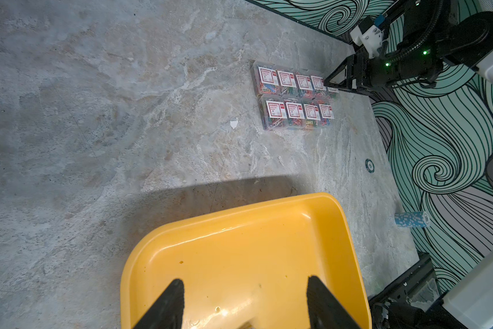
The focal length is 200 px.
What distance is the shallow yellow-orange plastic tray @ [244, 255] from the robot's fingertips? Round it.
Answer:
9 inches
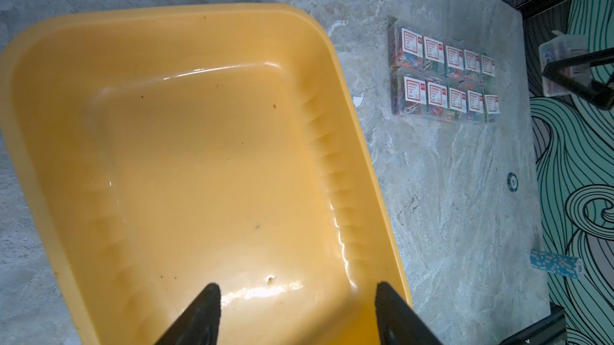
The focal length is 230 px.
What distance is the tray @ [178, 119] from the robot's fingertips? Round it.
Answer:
8 inches
